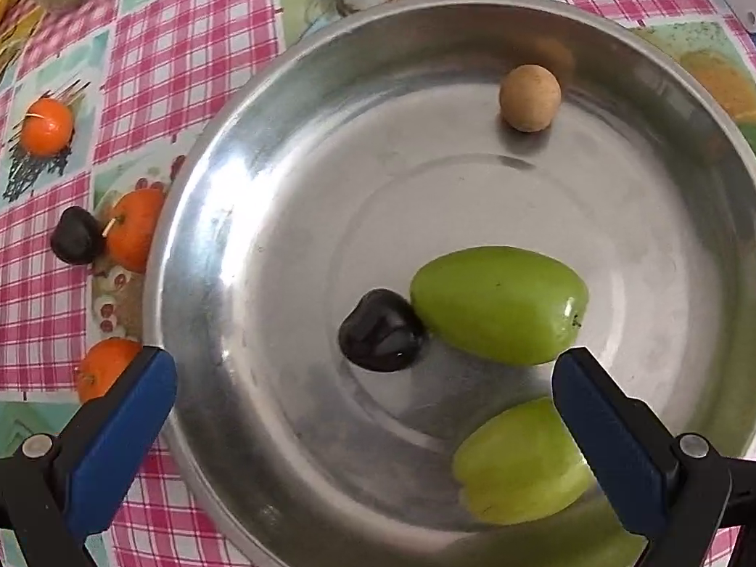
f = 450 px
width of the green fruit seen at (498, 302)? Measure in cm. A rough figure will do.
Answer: 3 cm
